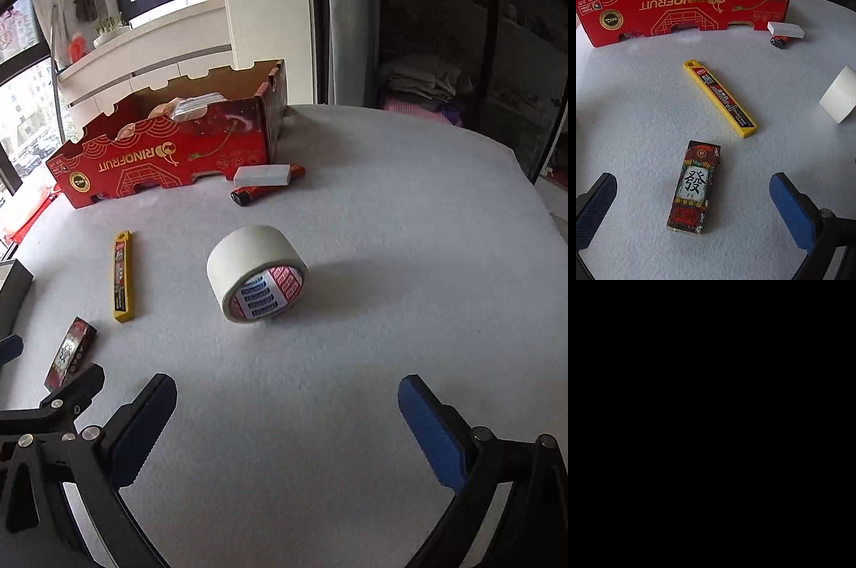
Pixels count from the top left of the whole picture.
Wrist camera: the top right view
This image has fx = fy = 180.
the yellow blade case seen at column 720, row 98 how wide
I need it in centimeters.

1.6

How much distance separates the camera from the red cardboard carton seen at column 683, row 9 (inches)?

7.9

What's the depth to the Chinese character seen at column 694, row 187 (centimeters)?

11.8

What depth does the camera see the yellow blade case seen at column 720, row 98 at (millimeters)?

157

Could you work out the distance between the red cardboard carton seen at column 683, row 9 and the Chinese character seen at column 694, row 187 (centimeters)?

20.5

